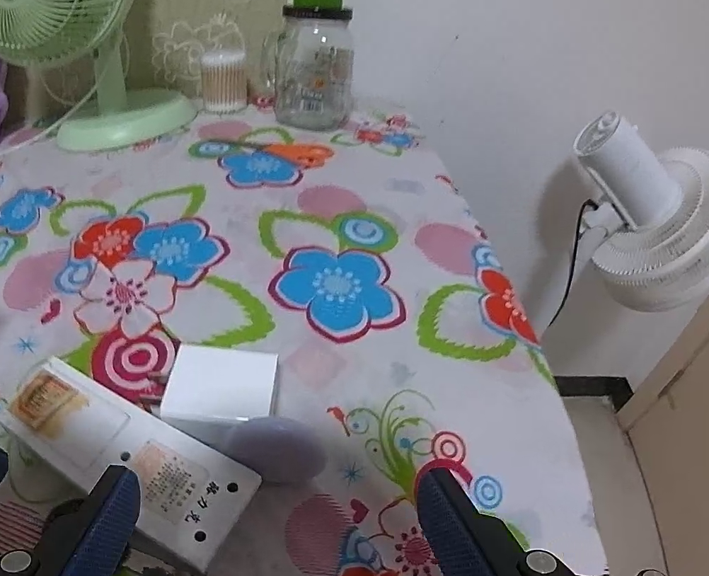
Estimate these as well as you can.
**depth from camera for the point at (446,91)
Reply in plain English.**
Roughly 577 mm.

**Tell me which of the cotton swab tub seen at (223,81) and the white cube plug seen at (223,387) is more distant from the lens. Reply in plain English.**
The cotton swab tub lies farther out.

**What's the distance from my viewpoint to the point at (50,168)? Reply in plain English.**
Depth: 359 mm.

